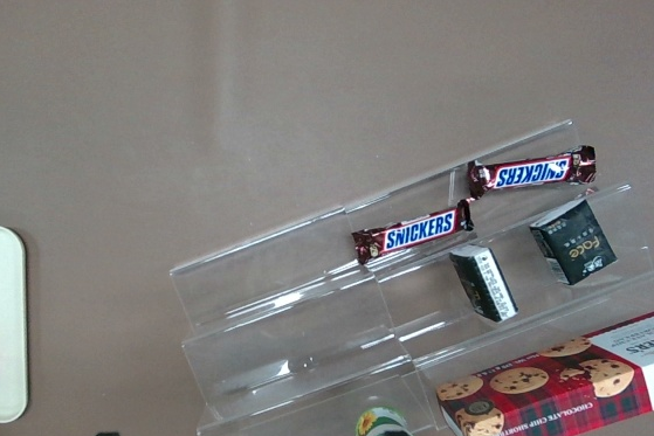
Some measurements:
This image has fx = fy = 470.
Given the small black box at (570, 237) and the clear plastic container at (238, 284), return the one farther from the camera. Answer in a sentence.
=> Comparing the clear plastic container at (238, 284) and the small black box at (570, 237), the more distant object is the clear plastic container.
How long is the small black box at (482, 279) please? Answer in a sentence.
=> The longest measurement of the small black box at (482, 279) is around 3.3 inches.
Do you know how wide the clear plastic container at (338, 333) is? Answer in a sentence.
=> The clear plastic container at (338, 333) has a width of 4.4 inches.
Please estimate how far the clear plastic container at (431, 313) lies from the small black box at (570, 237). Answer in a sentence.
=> The real-world distance between the clear plastic container at (431, 313) and the small black box at (570, 237) is approximately 6.9 inches.
